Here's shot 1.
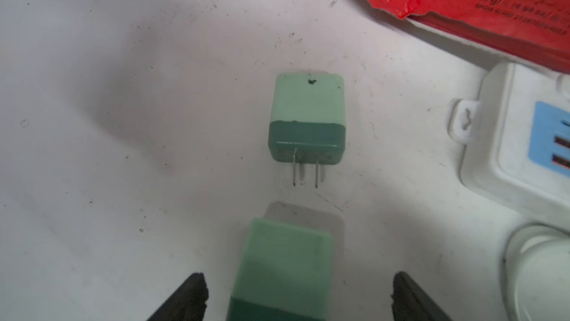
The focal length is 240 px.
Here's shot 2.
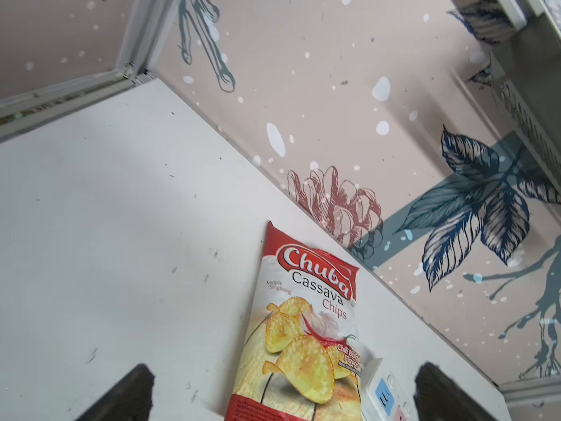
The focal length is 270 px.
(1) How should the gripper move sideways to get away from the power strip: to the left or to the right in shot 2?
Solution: left
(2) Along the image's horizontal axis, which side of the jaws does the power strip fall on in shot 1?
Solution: right
